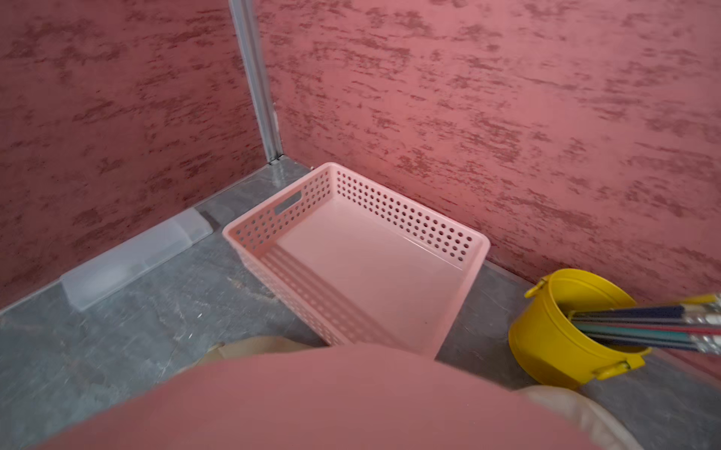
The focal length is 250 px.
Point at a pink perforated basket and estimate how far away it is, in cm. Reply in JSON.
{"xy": [389, 210], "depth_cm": 48.4}
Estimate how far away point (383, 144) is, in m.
0.503
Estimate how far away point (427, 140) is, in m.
0.439
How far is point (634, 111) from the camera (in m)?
0.271
